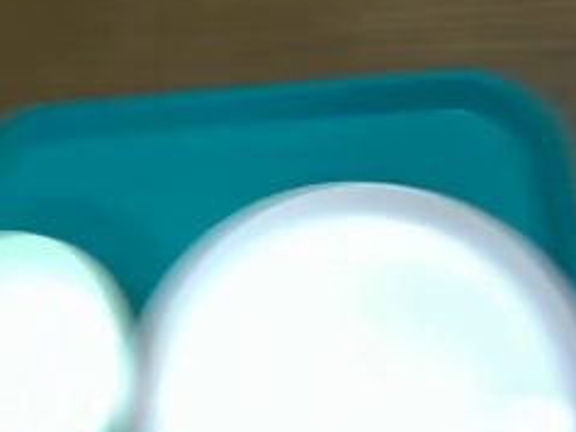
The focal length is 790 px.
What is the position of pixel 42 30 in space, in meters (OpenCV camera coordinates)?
(-0.147, -0.111, 0.452)

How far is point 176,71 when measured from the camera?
423mm

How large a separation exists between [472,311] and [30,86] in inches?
10.50

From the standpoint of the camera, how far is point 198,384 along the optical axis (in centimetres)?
34.4

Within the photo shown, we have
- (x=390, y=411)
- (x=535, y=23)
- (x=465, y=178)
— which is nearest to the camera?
(x=390, y=411)

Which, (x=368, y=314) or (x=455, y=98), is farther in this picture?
(x=455, y=98)

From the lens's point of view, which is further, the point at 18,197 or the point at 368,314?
the point at 18,197

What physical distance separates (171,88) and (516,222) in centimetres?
18.7

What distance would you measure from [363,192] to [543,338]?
9.4 centimetres

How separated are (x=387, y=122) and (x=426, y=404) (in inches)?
5.24

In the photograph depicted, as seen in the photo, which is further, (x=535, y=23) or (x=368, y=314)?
(x=535, y=23)

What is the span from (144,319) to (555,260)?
7.17 inches

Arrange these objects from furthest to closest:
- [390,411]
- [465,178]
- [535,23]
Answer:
[535,23]
[465,178]
[390,411]

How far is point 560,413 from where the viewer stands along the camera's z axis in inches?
12.62

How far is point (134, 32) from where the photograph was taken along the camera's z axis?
0.440 metres

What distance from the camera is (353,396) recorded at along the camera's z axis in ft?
1.111

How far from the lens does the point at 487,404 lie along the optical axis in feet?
1.079

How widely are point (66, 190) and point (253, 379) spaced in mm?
141

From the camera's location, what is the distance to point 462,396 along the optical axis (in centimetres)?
33.2

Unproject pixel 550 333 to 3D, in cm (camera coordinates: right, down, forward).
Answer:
(10.3, 4.6, 33.0)

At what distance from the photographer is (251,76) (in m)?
0.414

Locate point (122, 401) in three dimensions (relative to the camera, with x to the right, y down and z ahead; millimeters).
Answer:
(-71, 78, 341)

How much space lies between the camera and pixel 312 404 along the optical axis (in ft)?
1.113
